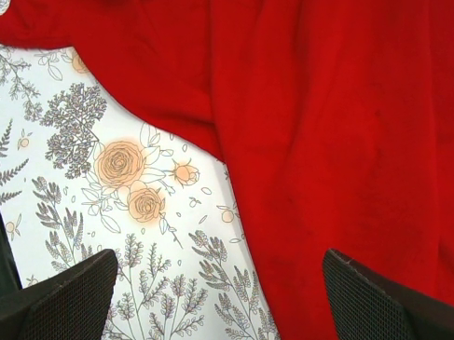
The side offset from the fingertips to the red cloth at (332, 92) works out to 78 millimeters right.
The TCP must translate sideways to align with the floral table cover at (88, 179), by 107 millimeters left.
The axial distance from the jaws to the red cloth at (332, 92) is 147 millimeters.
